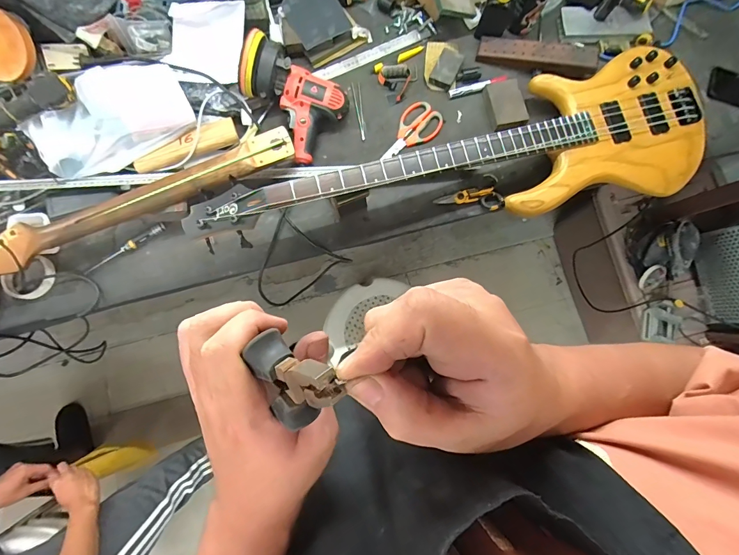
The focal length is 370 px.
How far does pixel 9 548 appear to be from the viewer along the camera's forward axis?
32.75 inches

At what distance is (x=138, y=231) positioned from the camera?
2.454ft

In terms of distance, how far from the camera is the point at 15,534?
0.888 meters

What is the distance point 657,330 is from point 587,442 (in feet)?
3.643

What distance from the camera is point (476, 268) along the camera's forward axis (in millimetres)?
1522

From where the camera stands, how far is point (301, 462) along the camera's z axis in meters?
0.230

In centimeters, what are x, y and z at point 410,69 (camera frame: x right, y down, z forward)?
(9.1, -46.5, 83.7)

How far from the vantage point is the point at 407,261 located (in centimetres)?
151.0

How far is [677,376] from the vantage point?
0.929 ft

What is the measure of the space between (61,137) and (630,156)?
3.581 feet

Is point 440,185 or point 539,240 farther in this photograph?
point 539,240

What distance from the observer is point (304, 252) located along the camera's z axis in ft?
2.472

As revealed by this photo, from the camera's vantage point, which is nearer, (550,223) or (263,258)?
(263,258)

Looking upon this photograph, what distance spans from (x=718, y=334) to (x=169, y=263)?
1444mm

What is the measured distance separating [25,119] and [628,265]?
4.920 feet

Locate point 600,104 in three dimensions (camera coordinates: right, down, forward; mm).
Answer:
(474, -354, 768)

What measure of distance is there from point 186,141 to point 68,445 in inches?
47.74

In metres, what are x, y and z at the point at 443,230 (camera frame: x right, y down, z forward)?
(0.308, -0.194, 1.549)

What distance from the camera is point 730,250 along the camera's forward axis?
3.334ft

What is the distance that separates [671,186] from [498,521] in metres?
0.850

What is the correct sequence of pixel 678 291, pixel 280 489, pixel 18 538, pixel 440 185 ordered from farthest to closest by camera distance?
1. pixel 678 291
2. pixel 18 538
3. pixel 440 185
4. pixel 280 489

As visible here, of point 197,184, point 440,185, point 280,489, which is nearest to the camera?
point 280,489

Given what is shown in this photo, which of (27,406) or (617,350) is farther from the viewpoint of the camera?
(27,406)
